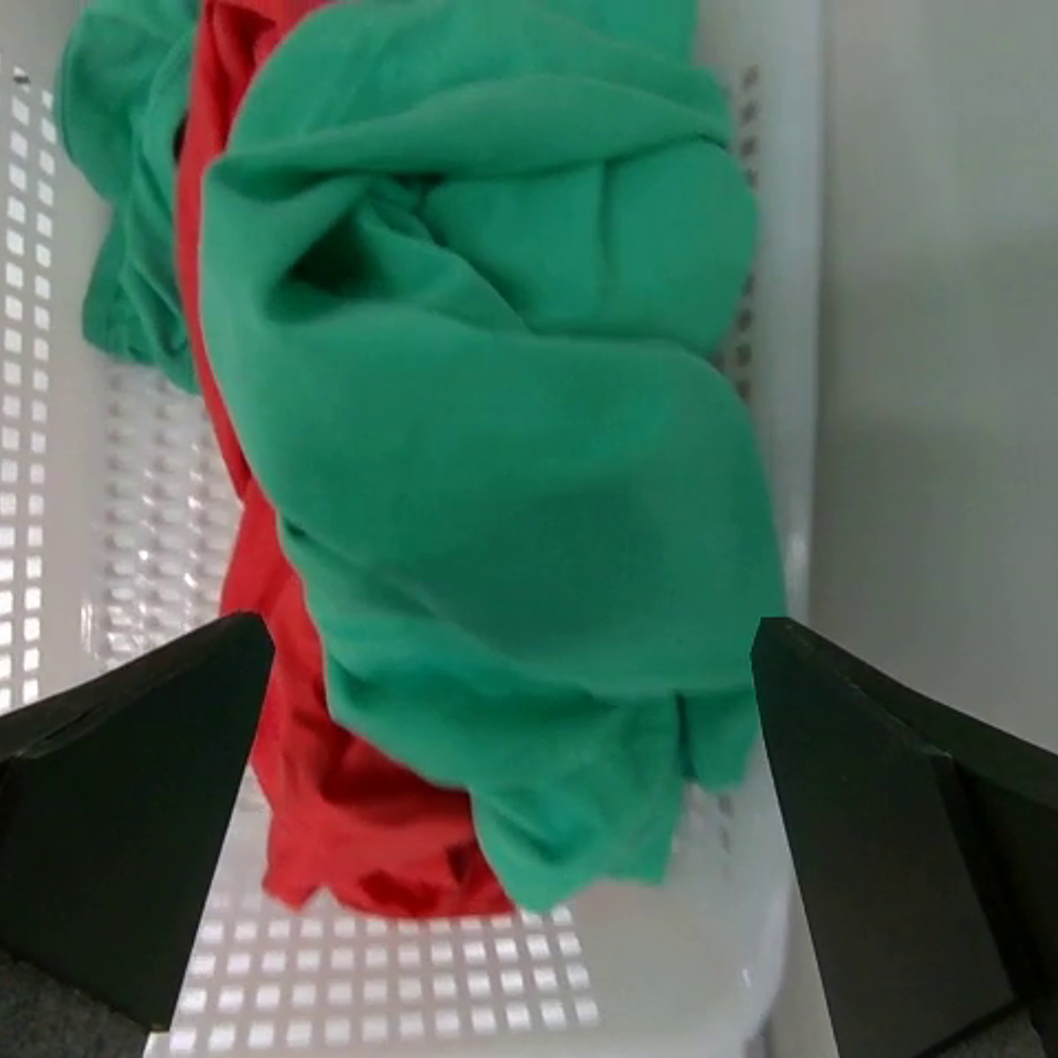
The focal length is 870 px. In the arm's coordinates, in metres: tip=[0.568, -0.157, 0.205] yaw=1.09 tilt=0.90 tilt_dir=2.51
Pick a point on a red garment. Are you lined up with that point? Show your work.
Red garment: pixel (362, 832)
Where the gripper would land, going straight down: (486, 616)
Offset right in the picture ≈ -0.028 m
Offset up in the picture ≈ -0.060 m
Picture right, in the arm's axes = (cos(yaw), sin(yaw)) = (cos(1.09), sin(1.09)) = (0.462, 0.887)
Picture up, in the arm's axes = (-sin(yaw), cos(yaw)) = (-0.887, 0.462)
Move = offset right × picture right + offset up × picture up = -0.028 × (0.462, 0.887) + (-0.060) × (-0.887, 0.462) = (0.040, -0.053) m
New position = tip + move = (0.568, -0.157) + (0.040, -0.053) = (0.608, -0.210) m
Distance to move = √(0.040² + (-0.053)²) = 0.066 m
Lined up (within 0.02 m)? 0.066 ≥ 0.02, so no
